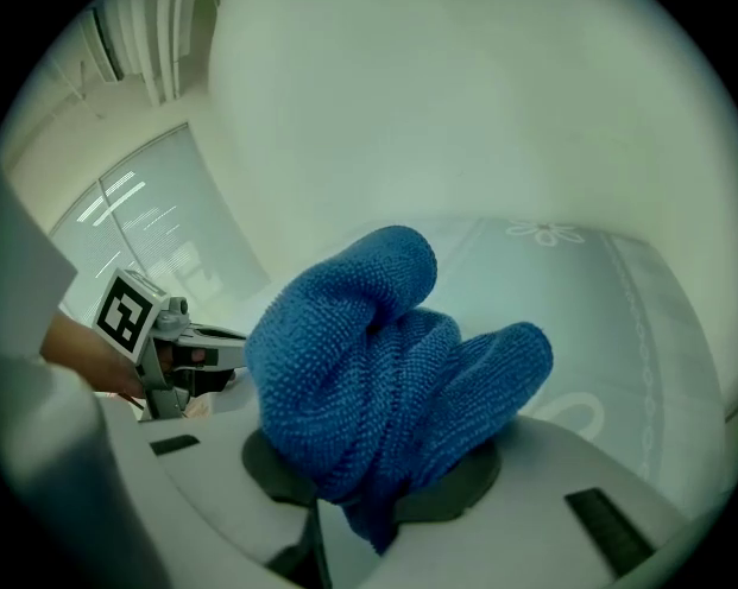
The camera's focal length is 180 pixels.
[request] Which sits closer to the camera, the spot at pixel x=397, y=352 or the spot at pixel x=478, y=171, in this frame?
[reply] The spot at pixel x=397, y=352
[request] Between the spot at pixel x=206, y=258 and the spot at pixel x=336, y=390, how far is it? A rough figure will do.
[reply] 160 centimeters
[request] Taking depth into account, what's the distance between the spot at pixel x=493, y=163 and the spot at pixel x=361, y=225? A rough figure will do.
[reply] 46 centimeters
[request] Which is at less depth: the spot at pixel x=355, y=349 or the spot at pixel x=361, y=225?
[reply] The spot at pixel x=355, y=349
[request] I want to know how far the spot at pixel x=336, y=390 is from the camera. A rough figure will do.
[reply] 6 centimeters
